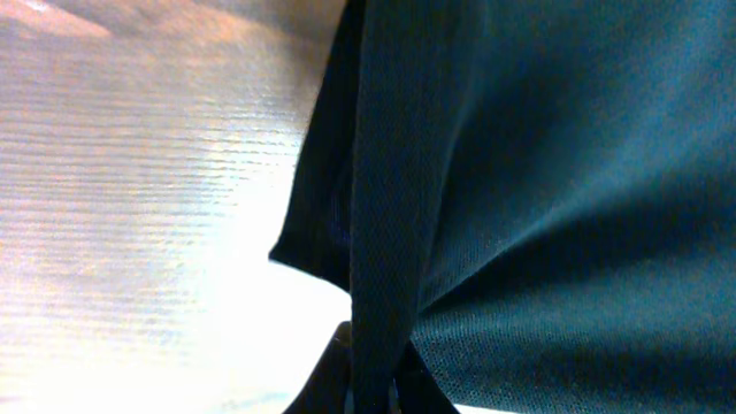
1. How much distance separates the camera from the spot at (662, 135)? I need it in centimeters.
16.6
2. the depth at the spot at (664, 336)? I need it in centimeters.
18.1
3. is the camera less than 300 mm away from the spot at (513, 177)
yes
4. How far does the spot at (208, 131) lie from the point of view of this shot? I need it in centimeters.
15.9
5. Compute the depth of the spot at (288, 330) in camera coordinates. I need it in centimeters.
19.5
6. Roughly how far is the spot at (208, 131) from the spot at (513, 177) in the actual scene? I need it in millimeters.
133
